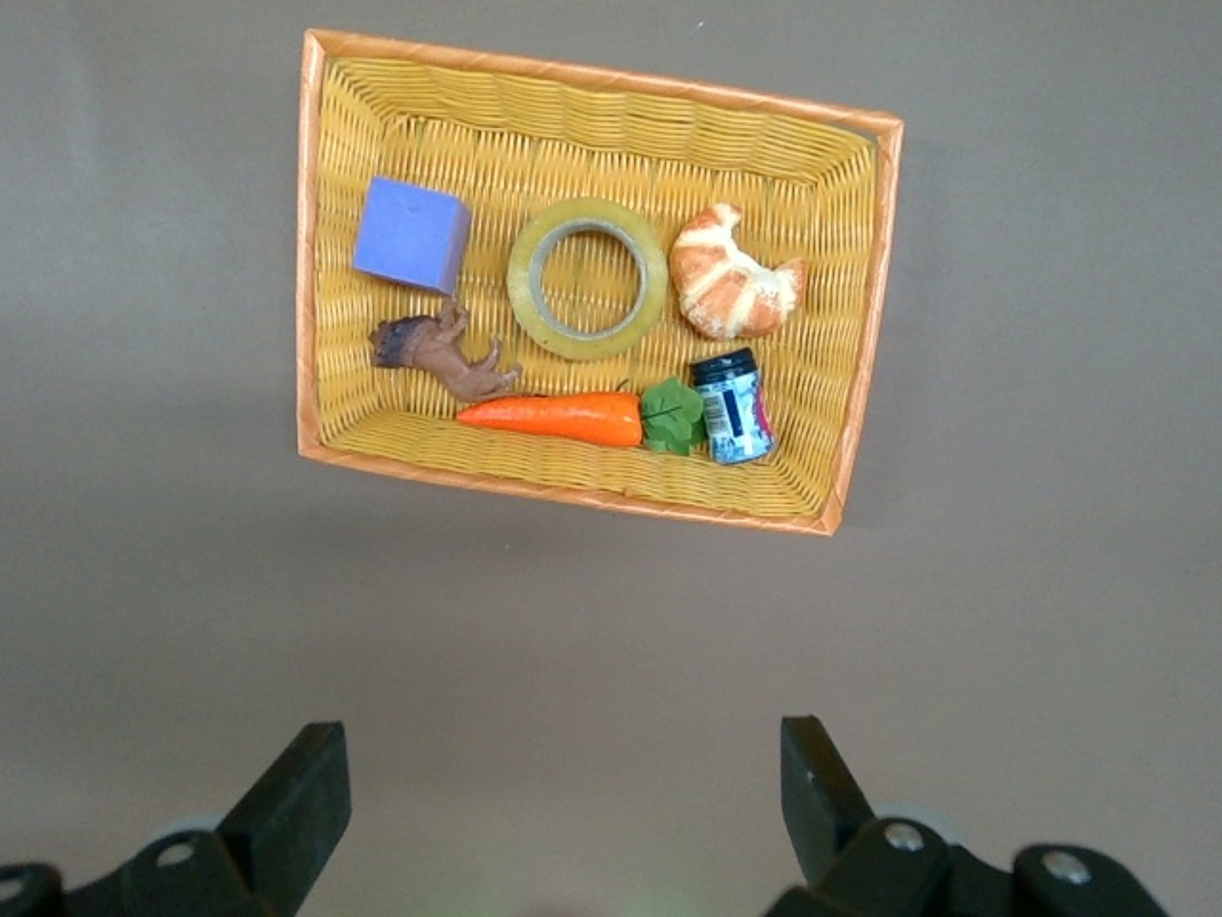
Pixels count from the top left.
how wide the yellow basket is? About 15.5 inches.
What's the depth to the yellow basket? About 20.8 inches.
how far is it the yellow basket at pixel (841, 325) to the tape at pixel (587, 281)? About 7.4 inches.
